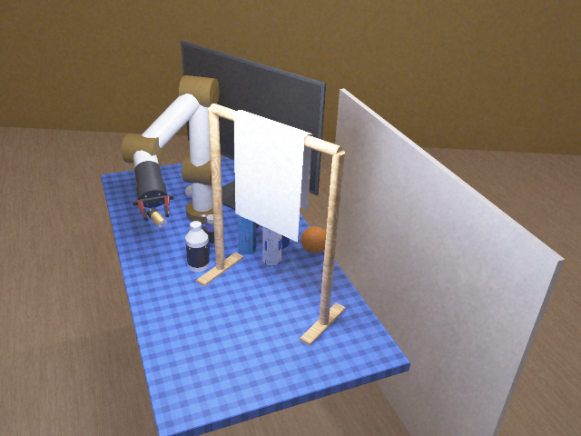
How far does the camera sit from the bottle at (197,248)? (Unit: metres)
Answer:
1.49 metres.
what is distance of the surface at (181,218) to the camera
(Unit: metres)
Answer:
1.75 metres.
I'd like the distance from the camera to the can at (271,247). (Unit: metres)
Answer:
1.52 metres.
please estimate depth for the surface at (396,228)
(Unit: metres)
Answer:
1.94 metres.
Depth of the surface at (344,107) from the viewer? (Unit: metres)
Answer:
2.15 metres.
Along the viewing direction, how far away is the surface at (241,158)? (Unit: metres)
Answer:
1.27 metres.
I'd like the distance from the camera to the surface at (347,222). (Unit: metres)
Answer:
2.31 metres.
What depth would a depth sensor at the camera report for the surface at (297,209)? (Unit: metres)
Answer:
1.23 metres.
